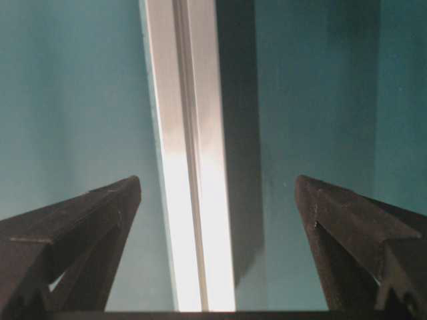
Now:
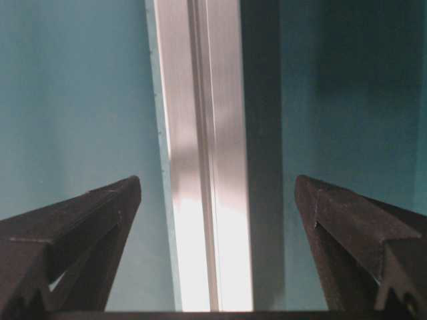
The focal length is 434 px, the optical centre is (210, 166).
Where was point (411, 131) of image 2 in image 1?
[370, 102]
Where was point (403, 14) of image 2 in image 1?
[361, 0]
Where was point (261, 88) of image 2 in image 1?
[239, 66]
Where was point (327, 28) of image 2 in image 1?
[296, 13]
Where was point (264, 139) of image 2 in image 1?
[243, 111]
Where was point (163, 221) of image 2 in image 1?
[156, 185]
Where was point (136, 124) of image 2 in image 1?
[131, 99]
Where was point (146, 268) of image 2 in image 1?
[142, 227]
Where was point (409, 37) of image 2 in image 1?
[366, 20]
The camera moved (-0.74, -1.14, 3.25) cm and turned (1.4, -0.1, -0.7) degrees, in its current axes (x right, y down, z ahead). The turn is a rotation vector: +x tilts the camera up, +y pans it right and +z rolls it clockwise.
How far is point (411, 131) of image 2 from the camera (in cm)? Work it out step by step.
In image 1: (370, 102)
Lens distortion: small
Without the rotation = (370, 102) rotated by (-1.4, 0.1, 0.7) degrees = (371, 115)
Parallax in x = 371 - 411 = -40 px
Pixels from centre = 371 - 210 = 161 px
Depth = (focal length × move right - pixels from centre × move ahead) / parallax = (434 × (-0.74) - 161 × 3.25) / (-40) = (-321.16 - 523.25) / (-40) = -844.41 / (-40) = 21.1 cm
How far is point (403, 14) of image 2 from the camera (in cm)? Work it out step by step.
In image 1: (361, 0)
Lens distortion: small
Without the rotation = (361, 0) rotated by (-1.4, 0.1, 0.7) degrees = (362, 14)
Parallax in x = 362 - 403 = -41 px
Pixels from centre = 362 - 210 = 152 px
Depth = (focal length × move right - pixels from centre × move ahead) / parallax = (434 × (-0.74) - 152 × 3.25) / (-41) = (-321.16 - 494) / (-41) = -815.16 / (-41) = 19.9 cm
